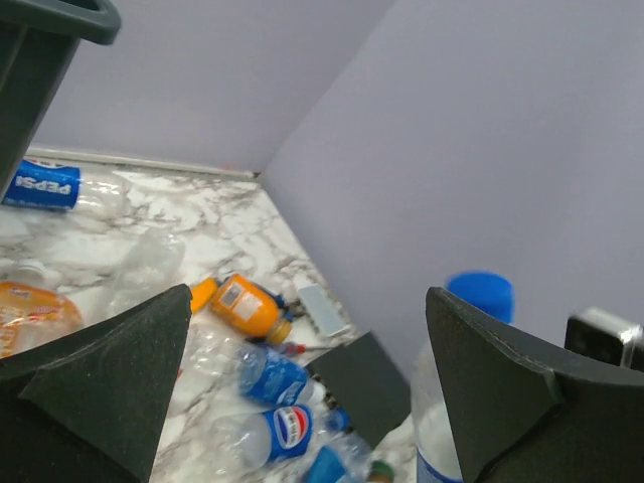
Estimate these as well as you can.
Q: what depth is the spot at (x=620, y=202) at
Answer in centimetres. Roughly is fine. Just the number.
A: 57
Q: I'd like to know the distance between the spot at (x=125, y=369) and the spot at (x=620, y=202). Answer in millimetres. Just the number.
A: 678
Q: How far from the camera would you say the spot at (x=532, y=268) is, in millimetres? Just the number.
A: 644
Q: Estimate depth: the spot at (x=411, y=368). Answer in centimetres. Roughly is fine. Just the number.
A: 78
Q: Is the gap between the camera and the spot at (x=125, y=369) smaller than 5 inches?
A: Yep
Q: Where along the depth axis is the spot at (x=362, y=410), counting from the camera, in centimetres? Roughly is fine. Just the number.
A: 62
